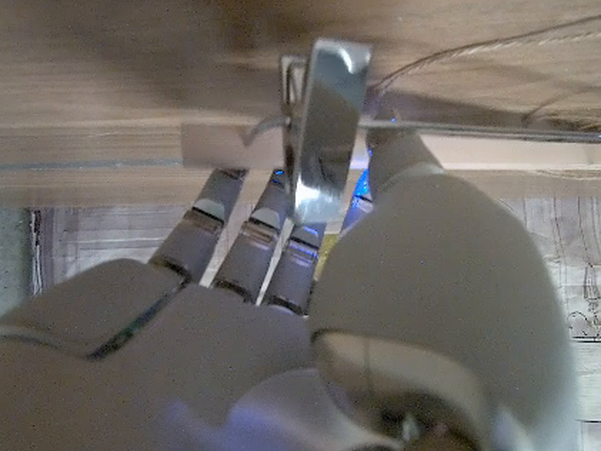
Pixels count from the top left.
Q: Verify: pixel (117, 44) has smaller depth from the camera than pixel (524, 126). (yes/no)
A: yes
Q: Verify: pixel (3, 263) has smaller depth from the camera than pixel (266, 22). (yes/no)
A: no
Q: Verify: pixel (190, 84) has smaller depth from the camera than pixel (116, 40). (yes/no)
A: no
